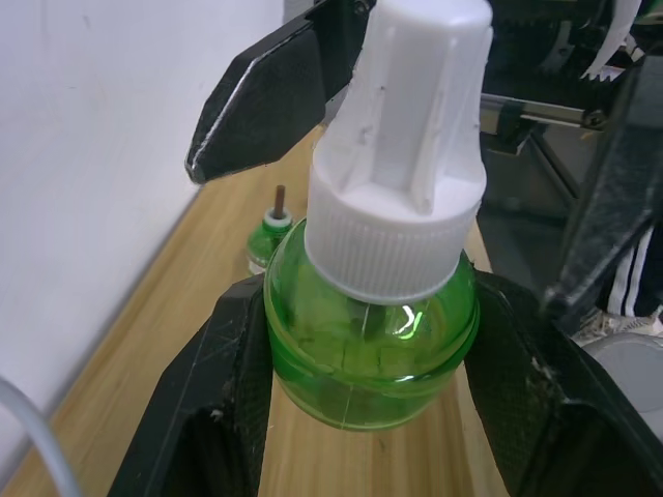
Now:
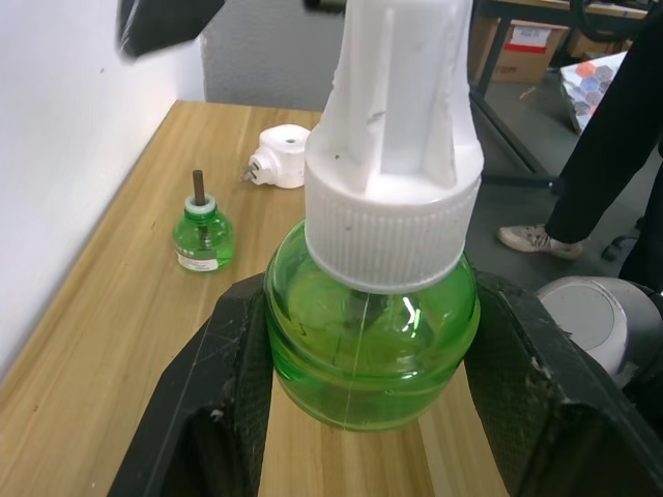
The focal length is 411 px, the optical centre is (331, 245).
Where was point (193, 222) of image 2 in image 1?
[268, 233]
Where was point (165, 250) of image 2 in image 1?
[237, 254]
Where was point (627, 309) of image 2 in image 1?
out of view
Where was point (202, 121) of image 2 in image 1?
hidden
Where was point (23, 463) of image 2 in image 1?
[107, 430]
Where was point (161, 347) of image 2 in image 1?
hidden
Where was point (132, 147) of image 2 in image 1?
hidden
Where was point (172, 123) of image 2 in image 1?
hidden
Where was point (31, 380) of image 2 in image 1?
[116, 357]
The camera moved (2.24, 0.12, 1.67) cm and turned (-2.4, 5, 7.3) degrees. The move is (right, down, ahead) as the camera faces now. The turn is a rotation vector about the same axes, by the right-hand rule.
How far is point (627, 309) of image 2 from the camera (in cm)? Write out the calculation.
In image 1: out of view, so can't triangulate
Depth by eye ≈ 28.8 cm
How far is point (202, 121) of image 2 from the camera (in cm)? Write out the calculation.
In image 1: hidden, so can't triangulate
Depth by eye ≈ 50.6 cm
